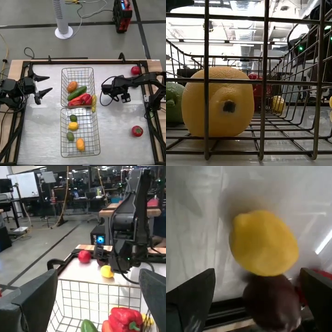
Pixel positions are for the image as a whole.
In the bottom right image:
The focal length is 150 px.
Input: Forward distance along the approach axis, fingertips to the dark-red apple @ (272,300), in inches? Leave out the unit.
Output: 1.8
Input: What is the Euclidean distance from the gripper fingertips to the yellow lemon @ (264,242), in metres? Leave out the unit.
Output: 0.025
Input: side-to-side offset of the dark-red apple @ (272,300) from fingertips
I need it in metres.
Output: right: 0.022
